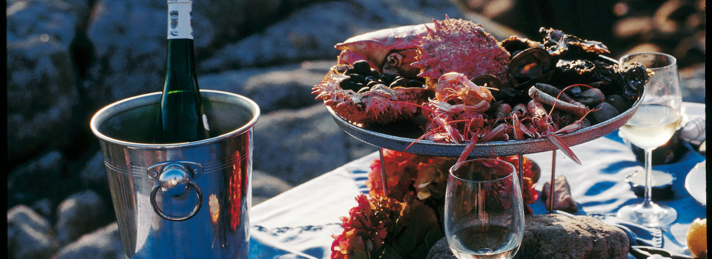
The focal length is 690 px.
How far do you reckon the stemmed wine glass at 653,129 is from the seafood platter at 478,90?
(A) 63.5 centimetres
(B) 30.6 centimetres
(B)
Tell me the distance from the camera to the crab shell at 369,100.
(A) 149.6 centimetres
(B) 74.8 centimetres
(B)
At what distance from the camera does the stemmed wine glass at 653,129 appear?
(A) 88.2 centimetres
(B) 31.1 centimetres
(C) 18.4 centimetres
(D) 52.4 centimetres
(A)
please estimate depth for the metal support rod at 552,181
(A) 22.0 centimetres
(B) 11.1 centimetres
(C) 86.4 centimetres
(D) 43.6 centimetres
(C)
